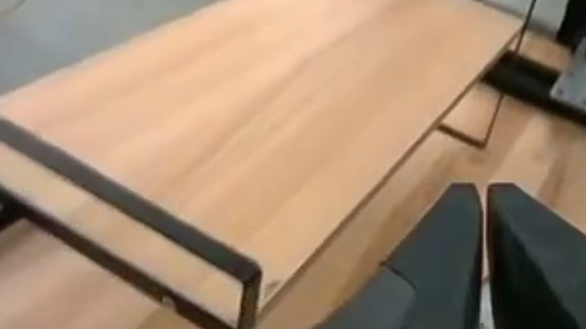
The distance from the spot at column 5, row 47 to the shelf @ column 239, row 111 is 2059 millimeters.
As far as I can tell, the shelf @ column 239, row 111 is 400 millimeters from the camera.
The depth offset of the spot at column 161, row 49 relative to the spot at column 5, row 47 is -1795 millimeters.
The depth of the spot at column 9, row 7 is 2427 millimeters.
